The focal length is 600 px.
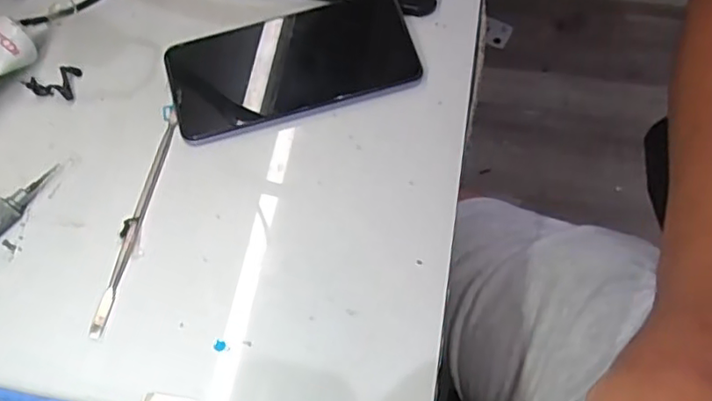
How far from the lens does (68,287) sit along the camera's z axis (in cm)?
34.8

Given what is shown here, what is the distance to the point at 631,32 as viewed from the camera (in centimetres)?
144.0

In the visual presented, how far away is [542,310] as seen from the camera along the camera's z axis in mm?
497

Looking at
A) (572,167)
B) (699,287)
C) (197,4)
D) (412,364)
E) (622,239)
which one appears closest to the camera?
(699,287)

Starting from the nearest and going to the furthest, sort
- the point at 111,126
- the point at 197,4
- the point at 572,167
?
1. the point at 111,126
2. the point at 197,4
3. the point at 572,167

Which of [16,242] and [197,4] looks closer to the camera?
[16,242]

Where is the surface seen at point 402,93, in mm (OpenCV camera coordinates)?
(30, -70, 398)

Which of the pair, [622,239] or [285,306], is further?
[622,239]

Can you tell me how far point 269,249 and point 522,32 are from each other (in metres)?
1.23

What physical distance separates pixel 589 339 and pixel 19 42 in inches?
18.30

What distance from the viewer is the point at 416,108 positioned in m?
0.40

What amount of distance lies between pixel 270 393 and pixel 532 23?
1.32 meters

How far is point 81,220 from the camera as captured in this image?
36.8 cm

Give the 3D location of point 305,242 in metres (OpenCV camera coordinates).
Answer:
(-0.030, 0.025, 0.361)

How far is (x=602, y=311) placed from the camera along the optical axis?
19.12 inches

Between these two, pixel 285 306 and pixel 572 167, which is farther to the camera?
pixel 572 167

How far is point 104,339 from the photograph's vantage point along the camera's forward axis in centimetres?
33.2

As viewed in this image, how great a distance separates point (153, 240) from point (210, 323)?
2.52 inches

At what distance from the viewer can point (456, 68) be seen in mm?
409

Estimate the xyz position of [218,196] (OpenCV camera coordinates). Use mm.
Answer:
(-86, -2, 374)

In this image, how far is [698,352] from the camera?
0.21 metres

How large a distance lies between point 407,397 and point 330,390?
0.04 m

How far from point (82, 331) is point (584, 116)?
1212 millimetres
